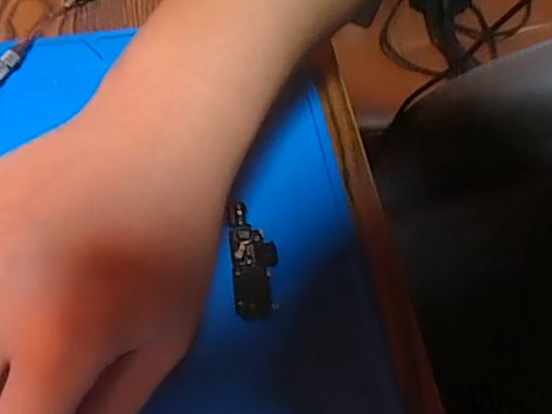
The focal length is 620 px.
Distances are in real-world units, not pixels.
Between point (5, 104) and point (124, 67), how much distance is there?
17.5 centimetres

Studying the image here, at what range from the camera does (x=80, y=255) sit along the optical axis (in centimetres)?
17.6

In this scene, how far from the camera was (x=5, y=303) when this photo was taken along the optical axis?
166 millimetres

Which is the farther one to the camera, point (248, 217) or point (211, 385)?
point (248, 217)

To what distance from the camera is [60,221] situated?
0.594 ft

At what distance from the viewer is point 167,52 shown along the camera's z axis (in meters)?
0.222

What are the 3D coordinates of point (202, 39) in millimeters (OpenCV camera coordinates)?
(-27, -61, 227)

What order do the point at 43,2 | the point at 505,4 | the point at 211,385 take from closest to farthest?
the point at 211,385
the point at 43,2
the point at 505,4

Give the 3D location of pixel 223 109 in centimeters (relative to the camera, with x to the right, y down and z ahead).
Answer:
(-1.9, -3.4, 21.9)

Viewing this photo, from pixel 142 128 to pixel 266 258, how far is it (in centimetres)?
11.5

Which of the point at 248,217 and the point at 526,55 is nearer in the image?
the point at 248,217

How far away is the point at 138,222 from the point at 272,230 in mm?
128

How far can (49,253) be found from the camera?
0.569 ft

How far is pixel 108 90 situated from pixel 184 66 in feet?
0.094

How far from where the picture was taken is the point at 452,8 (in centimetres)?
92.1

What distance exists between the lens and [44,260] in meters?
0.172

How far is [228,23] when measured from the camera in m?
0.233

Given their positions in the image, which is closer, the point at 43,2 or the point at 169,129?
the point at 169,129

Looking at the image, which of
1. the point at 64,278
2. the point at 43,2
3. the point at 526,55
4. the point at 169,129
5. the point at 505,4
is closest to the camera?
the point at 64,278

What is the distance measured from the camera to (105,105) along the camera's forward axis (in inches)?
8.43

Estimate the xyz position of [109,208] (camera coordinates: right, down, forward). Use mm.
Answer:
(-52, 1, 188)
